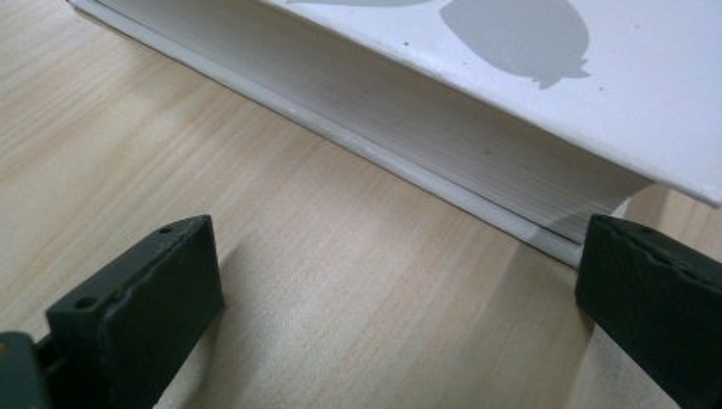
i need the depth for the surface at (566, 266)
101 mm
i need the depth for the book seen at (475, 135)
90 mm
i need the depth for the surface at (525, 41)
81 mm
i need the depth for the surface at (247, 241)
103 mm
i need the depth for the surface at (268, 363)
88 mm
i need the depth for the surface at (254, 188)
111 mm
